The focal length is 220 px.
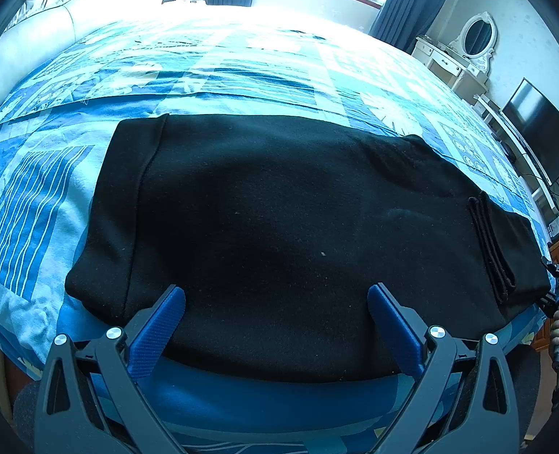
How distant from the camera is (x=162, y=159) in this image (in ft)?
0.40

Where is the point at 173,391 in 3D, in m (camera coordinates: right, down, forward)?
(-0.054, 0.086, 0.082)

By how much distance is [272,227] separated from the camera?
0.380 ft

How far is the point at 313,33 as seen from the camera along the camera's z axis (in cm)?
52.9

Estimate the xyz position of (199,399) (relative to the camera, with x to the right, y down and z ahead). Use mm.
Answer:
(-41, 89, 84)

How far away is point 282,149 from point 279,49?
1.220ft

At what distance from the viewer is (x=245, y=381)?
95 mm

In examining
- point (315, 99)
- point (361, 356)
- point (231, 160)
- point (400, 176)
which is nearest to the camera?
point (361, 356)

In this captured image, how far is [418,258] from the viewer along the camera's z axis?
13.9cm

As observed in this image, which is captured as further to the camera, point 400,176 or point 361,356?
point 400,176

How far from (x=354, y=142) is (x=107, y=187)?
189mm

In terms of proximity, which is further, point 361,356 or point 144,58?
point 144,58

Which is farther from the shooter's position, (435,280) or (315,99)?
(315,99)

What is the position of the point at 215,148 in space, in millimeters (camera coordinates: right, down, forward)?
(-40, -50, 131)

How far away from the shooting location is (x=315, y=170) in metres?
0.14

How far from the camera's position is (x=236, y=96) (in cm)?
21.7

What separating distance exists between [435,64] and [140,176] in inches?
115.67

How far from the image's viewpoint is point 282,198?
125mm

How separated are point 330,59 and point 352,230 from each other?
44.5 centimetres

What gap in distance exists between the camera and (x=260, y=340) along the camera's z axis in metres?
0.10

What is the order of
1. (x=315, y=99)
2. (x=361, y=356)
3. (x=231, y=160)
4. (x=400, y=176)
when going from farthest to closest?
1. (x=315, y=99)
2. (x=400, y=176)
3. (x=231, y=160)
4. (x=361, y=356)

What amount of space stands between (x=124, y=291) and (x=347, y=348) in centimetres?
12.0

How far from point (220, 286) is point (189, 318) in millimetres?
23
